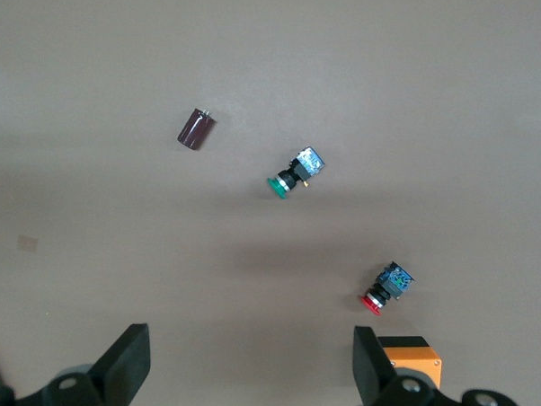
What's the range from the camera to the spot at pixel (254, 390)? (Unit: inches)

about 22.3 inches

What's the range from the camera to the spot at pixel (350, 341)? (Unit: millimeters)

about 550 millimeters

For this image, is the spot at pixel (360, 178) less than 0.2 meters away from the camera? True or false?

false

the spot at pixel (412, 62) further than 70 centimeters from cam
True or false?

false

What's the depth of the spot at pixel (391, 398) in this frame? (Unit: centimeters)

about 9.8 centimeters

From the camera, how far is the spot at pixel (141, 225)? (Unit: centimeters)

about 52.6 centimeters

